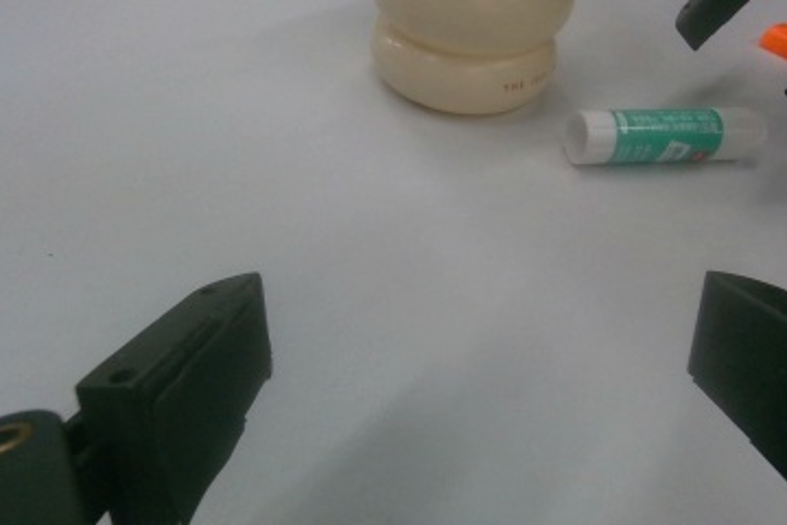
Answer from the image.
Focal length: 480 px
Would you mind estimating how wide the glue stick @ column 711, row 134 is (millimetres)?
about 23 mm

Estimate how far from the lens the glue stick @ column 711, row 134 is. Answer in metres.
about 0.225 m

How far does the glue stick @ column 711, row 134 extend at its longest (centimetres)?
about 9.9 cm

